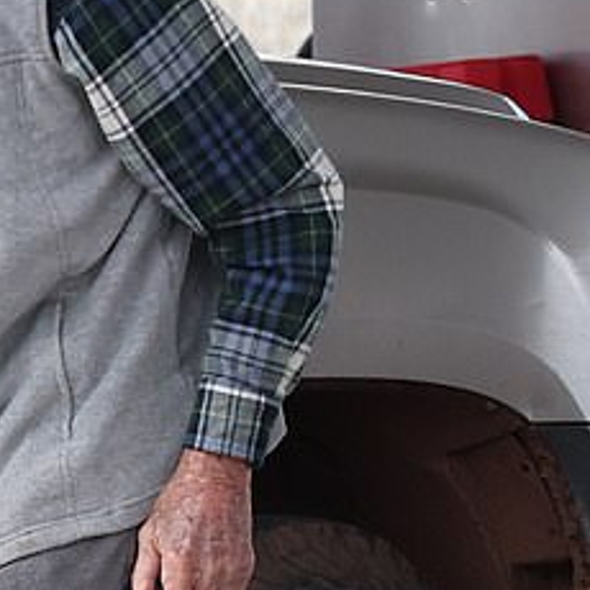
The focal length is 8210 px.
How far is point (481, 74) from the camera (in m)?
15.518
